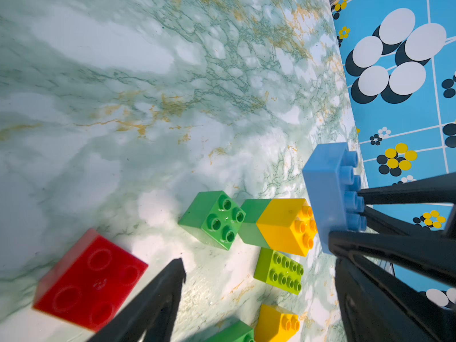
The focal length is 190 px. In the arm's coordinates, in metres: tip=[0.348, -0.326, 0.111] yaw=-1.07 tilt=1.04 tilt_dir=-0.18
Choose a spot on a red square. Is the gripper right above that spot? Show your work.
Red square: pixel (84, 290)
Spot straight below the gripper: (173, 249)
Gap right in the image ≈ -0.058 m
Gap up in the image ≈ -0.007 m
Image right, in the arm's axes = (cos(yaw), sin(yaw)) = (cos(-1.07), sin(-1.07)) = (0.480, -0.877)
Image up, in the arm's axes = (-sin(yaw), cos(yaw)) = (0.877, 0.480)
Move = gap right × image right + gap up × image up = -0.058 × (0.480, -0.877) + (-0.007) × (0.877, 0.480) = (-0.034, 0.048) m
New position = tip + move = (0.348, -0.326) + (-0.034, 0.048) = (0.314, -0.278) m
Distance to move = √((-0.034)² + 0.048²) = 0.059 m
Lined up (within 0.02 m)? 0.059 ≥ 0.02, so no
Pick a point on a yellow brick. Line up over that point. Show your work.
Yellow brick: pixel (287, 227)
Spot straight below the gripper: (173, 249)
Gap right in the image ≈ 0.053 m
Gap up in the image ≈ 0.016 m
Image right, in the arm's axes = (cos(yaw), sin(yaw)) = (cos(-1.07), sin(-1.07)) = (0.480, -0.877)
Image up, in the arm's axes = (-sin(yaw), cos(yaw)) = (0.877, 0.480)
Move = gap right × image right + gap up × image up = 0.053 × (0.480, -0.877) + 0.016 × (0.877, 0.480) = (0.039, -0.039) m
New position = tip + move = (0.348, -0.326) + (0.039, -0.039) = (0.387, -0.365) m
Distance to move = √(0.039² + (-0.039)²) = 0.055 m
Lined up already (within 0.02 m)? 0.055 ≥ 0.02, so no
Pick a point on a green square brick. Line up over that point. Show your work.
Green square brick: pixel (240, 330)
Spot straight below the gripper: (173, 249)
Gap right in the image ≈ 0.065 m
Gap up in the image ≈ -0.071 m
Image right, in the arm's axes = (cos(yaw), sin(yaw)) = (cos(-1.07), sin(-1.07)) = (0.480, -0.877)
Image up, in the arm's axes = (-sin(yaw), cos(yaw)) = (0.877, 0.480)
Move = gap right × image right + gap up × image up = 0.065 × (0.480, -0.877) + (-0.071) × (0.877, 0.480) = (-0.031, -0.091) m
New position = tip + move = (0.348, -0.326) + (-0.031, -0.091) = (0.317, -0.417) m
Distance to move = √((-0.031)² + (-0.091)²) = 0.096 m
Lined up already (within 0.02 m)? 0.096 ≥ 0.02, so no
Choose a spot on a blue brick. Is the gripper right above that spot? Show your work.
Blue brick: pixel (333, 185)
Spot straight below the gripper: (173, 249)
Gap right in the image ≈ 0.023 m
Gap up in the image ≈ 0.038 m
Image right, in the arm's axes = (cos(yaw), sin(yaw)) = (cos(-1.07), sin(-1.07)) = (0.480, -0.877)
Image up, in the arm's axes = (-sin(yaw), cos(yaw)) = (0.877, 0.480)
Move = gap right × image right + gap up × image up = 0.023 × (0.480, -0.877) + 0.038 × (0.877, 0.480) = (0.044, -0.002) m
New position = tip + move = (0.348, -0.326) + (0.044, -0.002) = (0.392, -0.328) m
Distance to move = √(0.044² + (-0.002)²) = 0.044 m
Lined up (within 0.02 m)? 0.044 ≥ 0.02, so no
